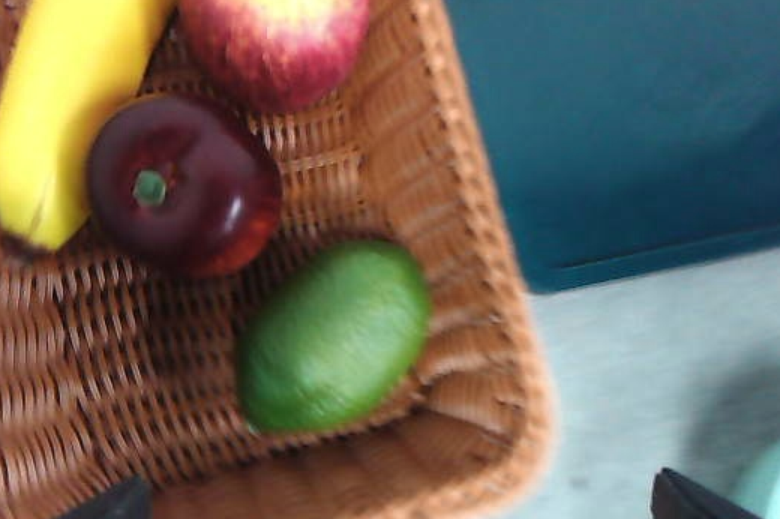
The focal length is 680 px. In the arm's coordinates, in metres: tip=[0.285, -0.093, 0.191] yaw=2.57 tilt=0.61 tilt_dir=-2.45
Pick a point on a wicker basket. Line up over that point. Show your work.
Wicker basket: at (74, 371)
Where the gripper would land: (335, 486)
Gap right in the picture ≈ -0.097 m
Gap up in the picture ≈ 0.043 m
Picture right, in the arm's axes = (cos(yaw), sin(yaw)) = (cos(2.57), sin(2.57)) = (-0.841, 0.541)
Picture up, in the arm's axes = (-sin(yaw), cos(yaw)) = (-0.541, -0.841)
Move = gap right × picture right + gap up × picture up = -0.097 × (-0.841, 0.541) + 0.043 × (-0.541, -0.841) = (0.058, -0.089) m
New position = tip + move = (0.285, -0.093) + (0.058, -0.089) = (0.343, -0.182) m
Distance to move = √(0.058² + (-0.089)²) = 0.106 m
Already lined up (within 0.02 m)? 0.106 ≥ 0.02, so no
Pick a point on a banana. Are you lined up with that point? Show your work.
Banana: at (95, 20)
Where the gripper would land: (335, 486)
Gap right in the picture ≈ -0.089 m
Gap up in the picture ≈ 0.161 m
Picture right, in the arm's axes = (cos(yaw), sin(yaw)) = (cos(2.57), sin(2.57)) = (-0.841, 0.541)
Picture up, in the arm's axes = (-sin(yaw), cos(yaw)) = (-0.541, -0.841)
Move = gap right × picture right + gap up × picture up = -0.089 × (-0.841, 0.541) + 0.161 × (-0.541, -0.841) = (-0.012, -0.184) m
New position = tip + move = (0.285, -0.093) + (-0.012, -0.184) = (0.273, -0.277) m
Distance to move = √((-0.012)² + (-0.184)²) = 0.184 m
Lined up (within 0.02 m)? 0.184 ≥ 0.02, so no
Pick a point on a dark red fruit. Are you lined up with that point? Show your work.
Dark red fruit: at (185, 185)
Where the gripper would land: (335, 486)
Gap right in the picture ≈ -0.054 m
Gap up in the picture ≈ 0.096 m
Picture right, in the arm's axes = (cos(yaw), sin(yaw)) = (cos(2.57), sin(2.57)) = (-0.841, 0.541)
Picture up, in the arm's axes = (-sin(yaw), cos(yaw)) = (-0.541, -0.841)
Move = gap right × picture right + gap up × picture up = -0.054 × (-0.841, 0.541) + 0.096 × (-0.541, -0.841) = (-0.007, -0.110) m
New position = tip + move = (0.285, -0.093) + (-0.007, -0.110) = (0.278, -0.203) m
Distance to move = √((-0.007)² + (-0.110)²) = 0.110 m
Lined up (within 0.02 m)? 0.110 ≥ 0.02, so no
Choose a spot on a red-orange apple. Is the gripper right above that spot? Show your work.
Red-orange apple: at (275, 33)
Where the gripper would land: (335, 486)
Gap right in the picture ≈ -0.027 m
Gap up in the picture ≈ 0.154 m
Picture right, in the arm's axes = (cos(yaw), sin(yaw)) = (cos(2.57), sin(2.57)) = (-0.841, 0.541)
Picture up, in the arm's axes = (-sin(yaw), cos(yaw)) = (-0.541, -0.841)
Move = gap right × picture right + gap up × picture up = -0.027 × (-0.841, 0.541) + 0.154 × (-0.541, -0.841) = (-0.061, -0.144) m
New position = tip + move = (0.285, -0.093) + (-0.061, -0.144) = (0.224, -0.237) m
Distance to move = √((-0.061)² + (-0.144)²) = 0.156 m
Lined up (within 0.02 m)? 0.156 ≥ 0.02, so no
